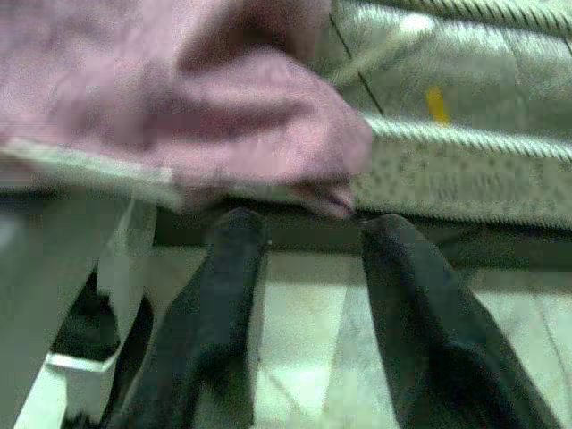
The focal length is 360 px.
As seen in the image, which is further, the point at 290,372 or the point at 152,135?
the point at 290,372

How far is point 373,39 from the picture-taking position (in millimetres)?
191

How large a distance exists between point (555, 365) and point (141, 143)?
0.79m

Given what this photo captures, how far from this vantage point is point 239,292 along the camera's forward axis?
0.06 meters

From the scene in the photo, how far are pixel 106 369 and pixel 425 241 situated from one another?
321mm

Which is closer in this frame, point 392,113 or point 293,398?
point 392,113

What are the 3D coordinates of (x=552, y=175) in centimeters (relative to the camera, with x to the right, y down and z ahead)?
(22.4, -3.0, 30.5)

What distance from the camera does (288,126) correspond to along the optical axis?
0.11 meters

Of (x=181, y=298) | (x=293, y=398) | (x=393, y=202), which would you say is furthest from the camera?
(x=293, y=398)

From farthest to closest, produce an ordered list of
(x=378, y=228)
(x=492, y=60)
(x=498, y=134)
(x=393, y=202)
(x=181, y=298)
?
(x=393, y=202), (x=498, y=134), (x=492, y=60), (x=378, y=228), (x=181, y=298)

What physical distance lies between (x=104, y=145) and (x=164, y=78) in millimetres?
28

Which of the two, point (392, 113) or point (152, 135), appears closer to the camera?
point (152, 135)

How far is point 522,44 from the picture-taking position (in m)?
0.20

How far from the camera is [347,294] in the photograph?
59.4 centimetres

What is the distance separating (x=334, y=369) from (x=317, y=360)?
0.03 m

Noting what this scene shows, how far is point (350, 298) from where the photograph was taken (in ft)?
1.95

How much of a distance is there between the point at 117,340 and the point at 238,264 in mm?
286

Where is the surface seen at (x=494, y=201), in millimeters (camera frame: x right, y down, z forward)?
(210, -10, 365)

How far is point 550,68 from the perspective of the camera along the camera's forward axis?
0.21 m

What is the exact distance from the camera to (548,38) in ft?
0.65

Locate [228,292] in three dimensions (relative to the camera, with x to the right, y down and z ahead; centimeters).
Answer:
(-1.0, 1.4, 6.3)

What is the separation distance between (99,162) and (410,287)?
0.09 metres

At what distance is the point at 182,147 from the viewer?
106 millimetres
